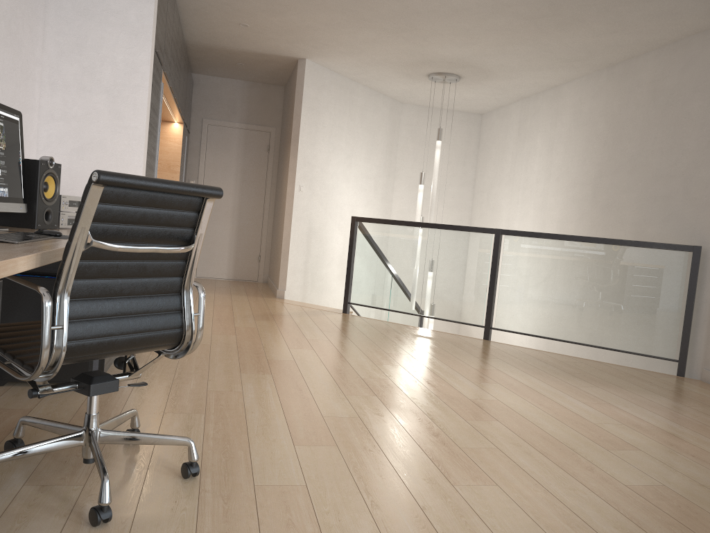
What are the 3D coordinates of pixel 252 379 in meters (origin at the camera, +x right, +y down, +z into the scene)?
(-0.57, 0.63, 3.43)

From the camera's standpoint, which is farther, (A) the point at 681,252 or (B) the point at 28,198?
(A) the point at 681,252

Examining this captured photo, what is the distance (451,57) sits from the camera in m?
6.25

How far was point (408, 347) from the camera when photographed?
15.9 feet

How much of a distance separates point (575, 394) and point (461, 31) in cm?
332

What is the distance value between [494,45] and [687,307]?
9.44 feet

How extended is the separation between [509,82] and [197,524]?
6348mm

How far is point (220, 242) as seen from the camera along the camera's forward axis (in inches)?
329

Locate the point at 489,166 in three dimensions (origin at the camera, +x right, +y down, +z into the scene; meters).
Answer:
(1.89, -1.40, 8.60)

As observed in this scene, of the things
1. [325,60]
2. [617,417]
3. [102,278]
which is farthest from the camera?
[325,60]

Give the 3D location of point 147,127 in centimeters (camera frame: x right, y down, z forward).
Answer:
(-129, -86, 381)

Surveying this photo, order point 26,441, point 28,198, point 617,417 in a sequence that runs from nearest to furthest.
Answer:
point 26,441
point 28,198
point 617,417

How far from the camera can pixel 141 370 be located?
84.1 inches

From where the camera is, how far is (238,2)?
17.1 ft

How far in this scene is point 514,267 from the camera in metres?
5.40

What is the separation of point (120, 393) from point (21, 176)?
3.63 feet

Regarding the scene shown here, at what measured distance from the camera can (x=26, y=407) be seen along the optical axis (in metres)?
2.64

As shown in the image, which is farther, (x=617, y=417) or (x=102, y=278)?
(x=617, y=417)

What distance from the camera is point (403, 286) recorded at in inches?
236

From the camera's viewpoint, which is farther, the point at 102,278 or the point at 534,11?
the point at 534,11

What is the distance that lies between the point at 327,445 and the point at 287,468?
12.0 inches

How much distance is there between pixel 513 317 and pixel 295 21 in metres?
3.30

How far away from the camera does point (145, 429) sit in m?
2.51
